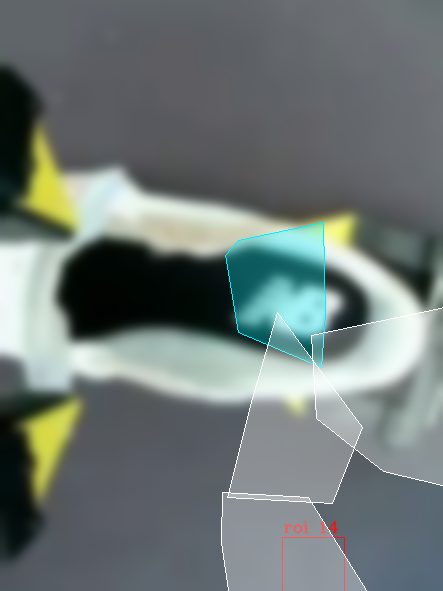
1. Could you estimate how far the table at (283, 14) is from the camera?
11.4 in
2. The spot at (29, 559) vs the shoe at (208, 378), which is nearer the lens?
the shoe at (208, 378)
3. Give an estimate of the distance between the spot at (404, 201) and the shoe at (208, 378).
8.1 in
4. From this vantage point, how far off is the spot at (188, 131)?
11.3 in
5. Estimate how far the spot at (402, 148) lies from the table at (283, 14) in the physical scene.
5.2 in
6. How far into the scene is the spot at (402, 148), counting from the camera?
12.5 in
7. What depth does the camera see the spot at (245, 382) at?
8.7 in
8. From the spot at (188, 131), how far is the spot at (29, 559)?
12.9 in
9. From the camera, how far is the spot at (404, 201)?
12.6 in
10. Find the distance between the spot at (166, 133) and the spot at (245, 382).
6.5 in
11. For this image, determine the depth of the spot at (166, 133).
11.2 in
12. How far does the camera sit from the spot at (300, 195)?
12.0 in
